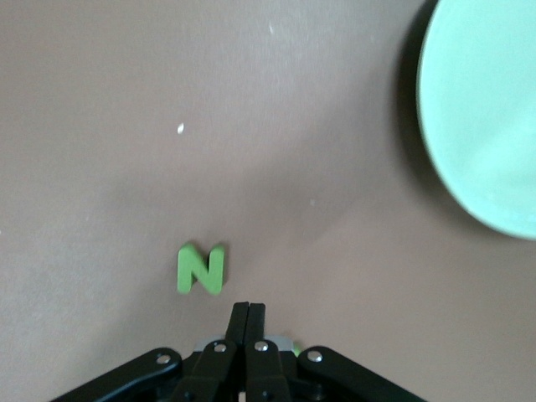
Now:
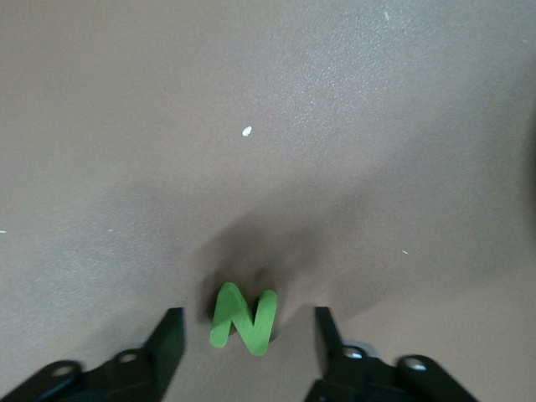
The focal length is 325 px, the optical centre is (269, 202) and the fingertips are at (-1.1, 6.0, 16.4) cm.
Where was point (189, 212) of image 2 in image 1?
[147, 195]
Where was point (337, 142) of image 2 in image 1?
[250, 128]
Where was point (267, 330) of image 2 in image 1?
[219, 275]
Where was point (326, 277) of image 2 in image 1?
[257, 230]
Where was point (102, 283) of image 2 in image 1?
[87, 260]
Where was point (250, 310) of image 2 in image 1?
[204, 262]
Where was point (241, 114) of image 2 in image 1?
[174, 116]
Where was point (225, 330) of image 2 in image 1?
[188, 280]
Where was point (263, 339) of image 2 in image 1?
[217, 282]
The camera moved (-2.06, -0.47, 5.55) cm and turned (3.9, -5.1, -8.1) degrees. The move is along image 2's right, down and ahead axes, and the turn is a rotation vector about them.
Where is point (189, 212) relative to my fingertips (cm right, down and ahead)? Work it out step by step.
Match in image 1: (147, 195)
Lens distortion: small
Without the rotation = (147, 195) rotated by (-3.9, 5.1, 8.1) degrees = (180, 202)
Parallax in y = 202 − 212 = -10 px
Pixels from centre = 202 − 202 = 0 px
Depth = (focal length × move down − pixels from centre × move ahead) / parallax = (325 × (-0.47) − 0 × 5.55) / (-10) = (-152.75 − 0) / (-10) = -152.75 / (-10) = 15.3 cm
Right of the camera = (x − centre x) × depth / focal length = (189 − 269) × 15.3 / 325 = -3.8 cm
Down from the camera = (y − centre y) × depth / focal length = (212 − 202) × 15.3 / 325 = 0.5 cm
Offset = (right, down, depth) − fingertips = (-3.8, 0.5, 15.3) − (-1.1, 6.0, 16.4) = (-2.7, -5.5, -1.1) cm
Between the fingers? no
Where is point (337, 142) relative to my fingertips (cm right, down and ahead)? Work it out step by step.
Match in image 1: (250, 128)
Lens distortion: small
Without the rotation = (250, 128) rotated by (-3.9, 5.1, 8.1) degrees = (288, 151)
Parallax in x = 288 − 337 = -49 px
Pixels from centre = 288 − 269 = 19 px
Depth = (focal length × move right − pixels from centre × move ahead) / parallax = (325 × (-2.06) − 19 × 5.55) / (-49) = (-669.5 − 105.45) / (-49) = -774.95 / (-49) = 15.8 cm
Right of the camera = (x − centre x) × depth / focal length = (337 − 269) × 15.8 / 325 = 3.3 cm
Down from the camera = (y − centre y) × depth / focal length = (142 − 202) × 15.8 / 325 = -2.9 cm
Offset = (right, down, depth) − fingertips = (3.3, -2.9, 15.8) − (-1.1, 6.0, 16.4) = (4.4, -8.9, -0.6) cm
Between the fingers? no
